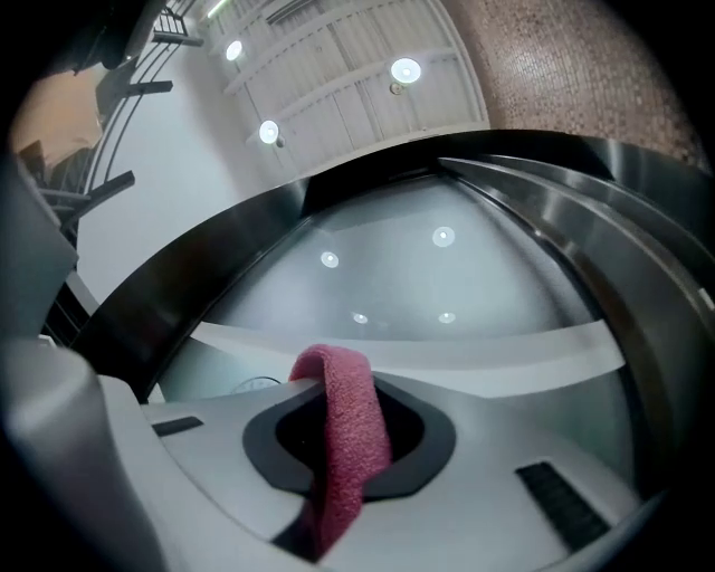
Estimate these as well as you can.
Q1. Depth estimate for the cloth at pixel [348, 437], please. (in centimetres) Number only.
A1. 5.8

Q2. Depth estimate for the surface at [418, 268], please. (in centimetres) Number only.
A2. 22.2

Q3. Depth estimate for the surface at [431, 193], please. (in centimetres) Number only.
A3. 49.1

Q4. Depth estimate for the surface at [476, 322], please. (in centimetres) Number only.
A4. 13.3

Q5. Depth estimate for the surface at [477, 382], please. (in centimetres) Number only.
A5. 9.6

